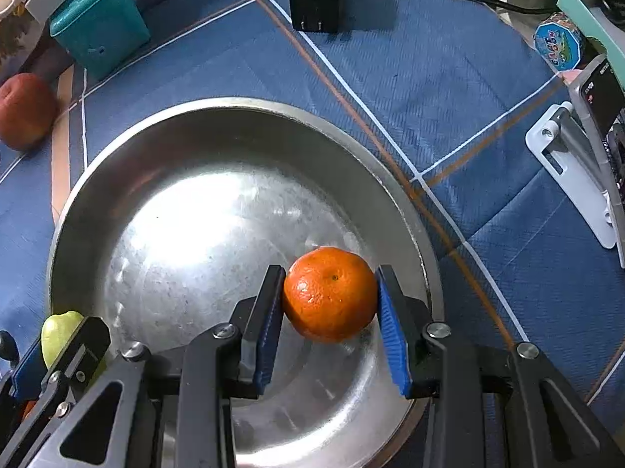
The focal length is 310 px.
**Measure the width of the orange at (328, 285) from the image.**
32 mm.

**Now find how far the orange at (328, 285) is from the steel bowl at (171, 230).**
117 mm.

**Say the depth of the steel bowl at (171, 230).**
167 mm.

**So how far away from us is the orange at (328, 285) in this picture?**
98 mm.

